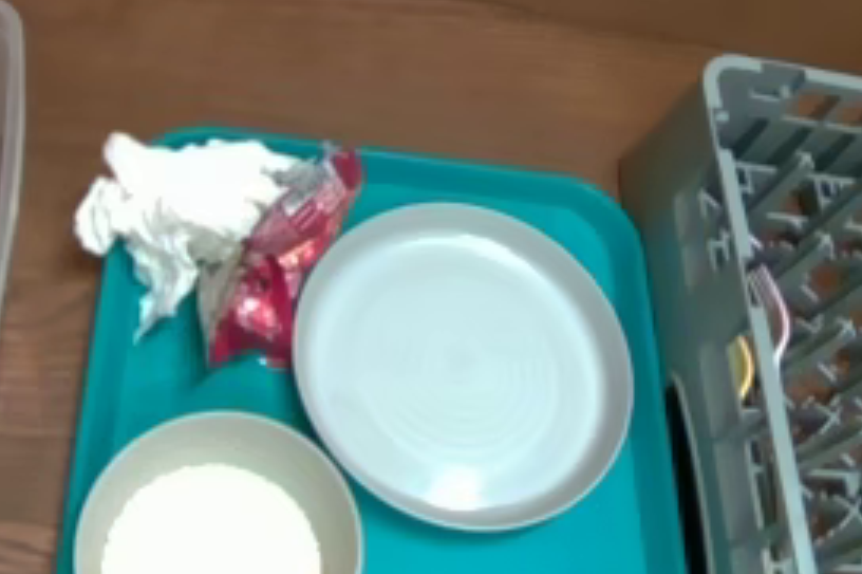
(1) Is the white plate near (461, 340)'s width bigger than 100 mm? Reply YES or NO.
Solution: YES.
